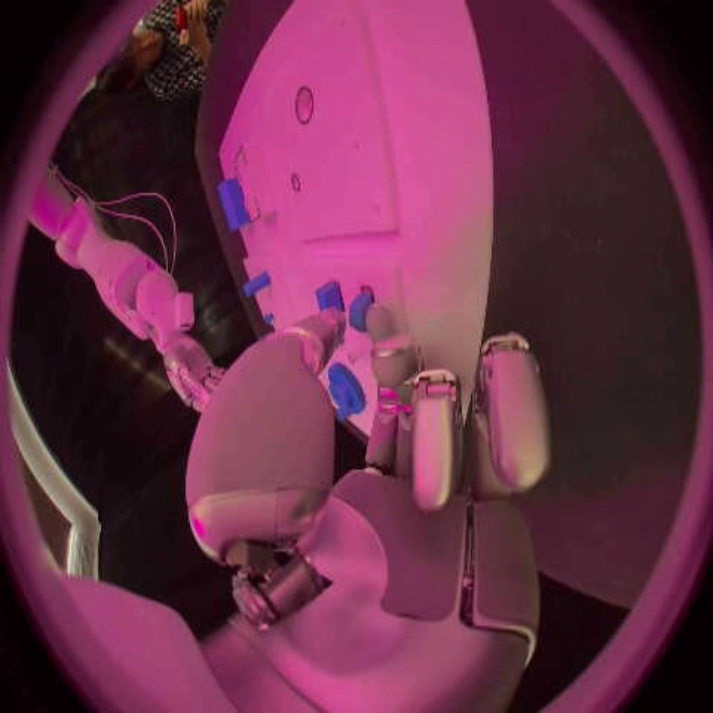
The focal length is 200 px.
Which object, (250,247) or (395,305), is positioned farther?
(250,247)

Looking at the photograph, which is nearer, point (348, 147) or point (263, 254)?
point (348, 147)

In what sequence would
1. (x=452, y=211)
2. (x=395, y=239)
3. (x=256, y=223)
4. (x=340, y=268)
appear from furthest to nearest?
(x=256, y=223) → (x=340, y=268) → (x=395, y=239) → (x=452, y=211)

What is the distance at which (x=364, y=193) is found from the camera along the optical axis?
105 mm

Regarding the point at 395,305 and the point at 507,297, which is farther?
the point at 395,305

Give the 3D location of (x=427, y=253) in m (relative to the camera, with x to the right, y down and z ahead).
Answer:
(0.038, -0.048, 0.106)

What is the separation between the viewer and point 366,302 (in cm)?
14.0

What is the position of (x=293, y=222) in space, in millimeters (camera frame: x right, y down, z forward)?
(-63, -103, 168)

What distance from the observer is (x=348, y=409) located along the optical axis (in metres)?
0.255

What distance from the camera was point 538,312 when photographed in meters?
0.077

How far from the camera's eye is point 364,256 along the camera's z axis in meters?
0.137

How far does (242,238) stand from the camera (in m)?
0.315

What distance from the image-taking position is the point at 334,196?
0.395 ft

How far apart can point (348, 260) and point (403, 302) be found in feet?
0.166

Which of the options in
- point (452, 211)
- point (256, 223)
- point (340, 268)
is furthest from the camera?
point (256, 223)

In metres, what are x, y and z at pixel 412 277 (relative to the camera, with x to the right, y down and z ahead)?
(0.033, -0.041, 0.120)

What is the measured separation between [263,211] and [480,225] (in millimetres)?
206

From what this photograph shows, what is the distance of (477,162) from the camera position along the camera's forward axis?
6.6cm

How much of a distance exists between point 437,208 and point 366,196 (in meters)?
0.043

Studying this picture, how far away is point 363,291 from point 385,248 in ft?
0.108

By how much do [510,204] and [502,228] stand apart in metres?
0.010

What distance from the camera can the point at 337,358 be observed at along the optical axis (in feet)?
0.808
